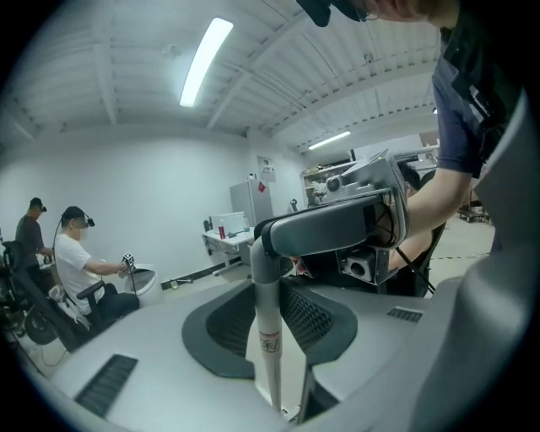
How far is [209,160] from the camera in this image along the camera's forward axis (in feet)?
7.111

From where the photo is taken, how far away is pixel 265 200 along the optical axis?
2.264 metres

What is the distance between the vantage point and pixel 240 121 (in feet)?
7.871

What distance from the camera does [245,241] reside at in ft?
4.082

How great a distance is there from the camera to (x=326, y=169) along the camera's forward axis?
11.848ft

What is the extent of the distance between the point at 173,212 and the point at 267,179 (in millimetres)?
2034

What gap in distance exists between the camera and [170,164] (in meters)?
1.709

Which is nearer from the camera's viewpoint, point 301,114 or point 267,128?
point 301,114

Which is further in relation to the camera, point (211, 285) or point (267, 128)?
point (267, 128)

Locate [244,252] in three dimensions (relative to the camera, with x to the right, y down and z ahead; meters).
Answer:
(-0.406, 0.773, 2.297)

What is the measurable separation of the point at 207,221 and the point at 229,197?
63.0 centimetres

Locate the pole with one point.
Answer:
(268,332)

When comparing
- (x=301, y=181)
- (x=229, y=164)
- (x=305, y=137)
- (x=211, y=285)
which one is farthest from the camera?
(x=301, y=181)

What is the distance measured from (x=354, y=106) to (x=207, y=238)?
13.402 feet

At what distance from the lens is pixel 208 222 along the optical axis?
2115 millimetres

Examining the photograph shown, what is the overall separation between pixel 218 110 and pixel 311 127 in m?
2.446

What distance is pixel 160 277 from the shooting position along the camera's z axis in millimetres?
1517

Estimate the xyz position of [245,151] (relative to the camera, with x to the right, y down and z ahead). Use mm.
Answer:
(-474, -1367, 2723)
